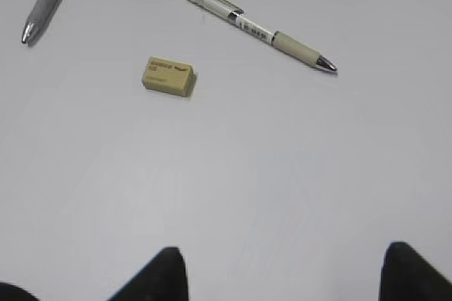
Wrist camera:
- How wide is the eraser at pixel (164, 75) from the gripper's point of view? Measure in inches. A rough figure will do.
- 1in
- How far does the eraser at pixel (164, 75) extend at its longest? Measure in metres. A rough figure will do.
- 0.03m
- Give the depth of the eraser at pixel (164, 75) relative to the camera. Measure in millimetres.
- 351mm
